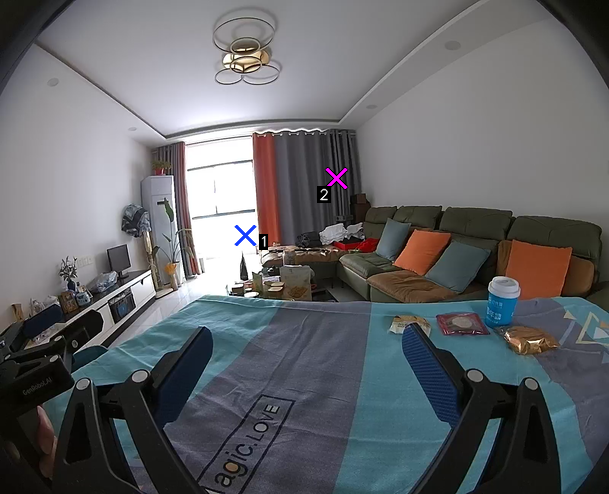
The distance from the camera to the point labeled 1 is 3.83 m.
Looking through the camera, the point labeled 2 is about 3.58 m away.
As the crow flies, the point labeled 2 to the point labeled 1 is 1.76 m.
